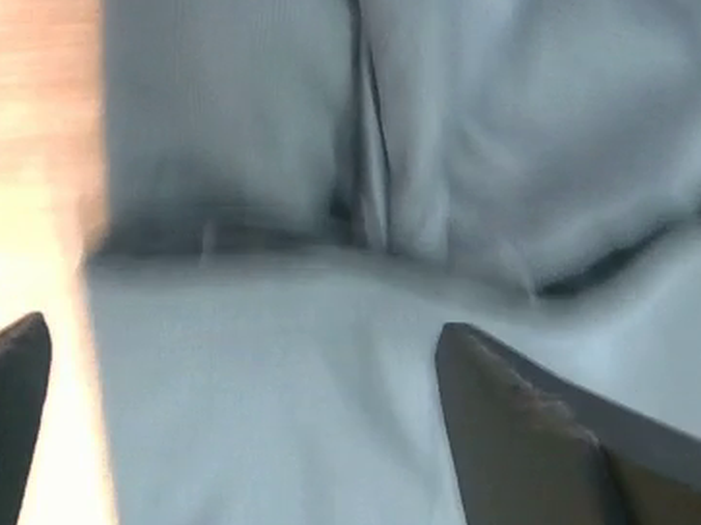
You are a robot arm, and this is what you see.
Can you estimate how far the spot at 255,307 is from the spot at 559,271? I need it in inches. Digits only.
3.5
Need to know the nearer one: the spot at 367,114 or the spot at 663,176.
spot at 367,114
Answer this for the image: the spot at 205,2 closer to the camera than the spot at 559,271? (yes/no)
Yes
